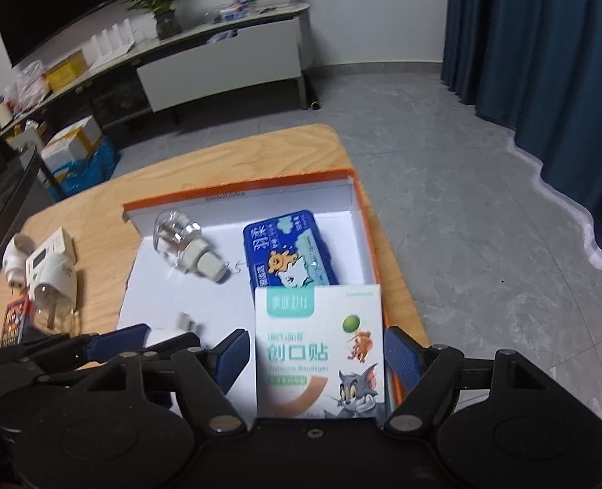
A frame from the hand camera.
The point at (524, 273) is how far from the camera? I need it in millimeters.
The depth is 637 millimeters.

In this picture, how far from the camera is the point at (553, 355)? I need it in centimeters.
Roughly 49.4 centimeters.

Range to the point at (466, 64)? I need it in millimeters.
Somewhere near 1074 millimeters.

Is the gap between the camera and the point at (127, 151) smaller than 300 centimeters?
yes

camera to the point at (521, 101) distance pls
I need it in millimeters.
Maybe 892 millimeters.

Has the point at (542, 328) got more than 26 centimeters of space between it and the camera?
yes

